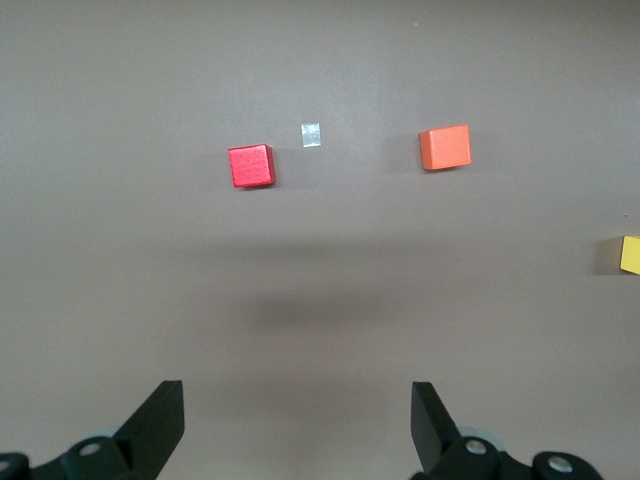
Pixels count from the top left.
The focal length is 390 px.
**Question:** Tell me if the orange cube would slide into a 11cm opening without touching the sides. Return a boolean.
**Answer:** True

